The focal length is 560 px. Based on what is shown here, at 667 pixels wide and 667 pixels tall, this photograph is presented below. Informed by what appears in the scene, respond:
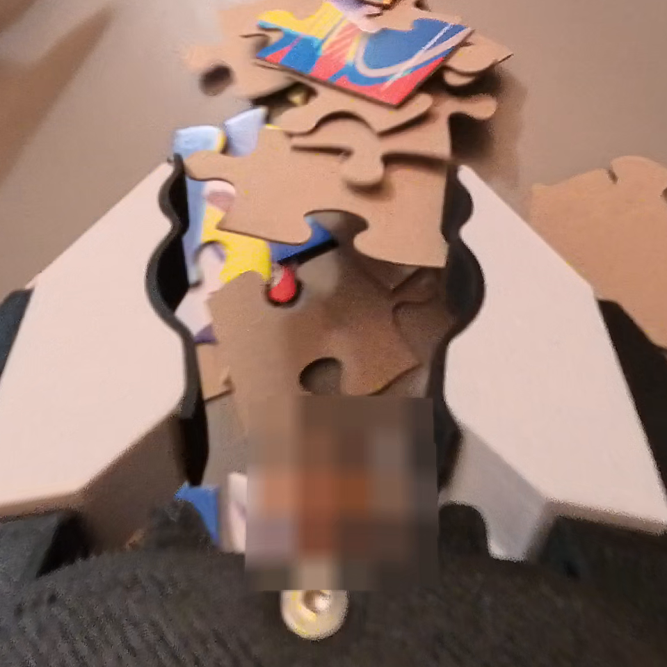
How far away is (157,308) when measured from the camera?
0.287ft

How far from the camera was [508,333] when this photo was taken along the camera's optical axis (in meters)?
0.085

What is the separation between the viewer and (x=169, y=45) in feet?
0.677

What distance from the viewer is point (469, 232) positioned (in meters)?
0.103

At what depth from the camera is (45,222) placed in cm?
21.5

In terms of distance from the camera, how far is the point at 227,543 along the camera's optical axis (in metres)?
0.190

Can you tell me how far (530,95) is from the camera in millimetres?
173

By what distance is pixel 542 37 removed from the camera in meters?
0.172

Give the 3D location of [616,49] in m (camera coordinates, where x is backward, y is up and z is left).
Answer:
(-0.167, 0.093, -0.091)

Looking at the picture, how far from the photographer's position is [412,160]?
156 mm
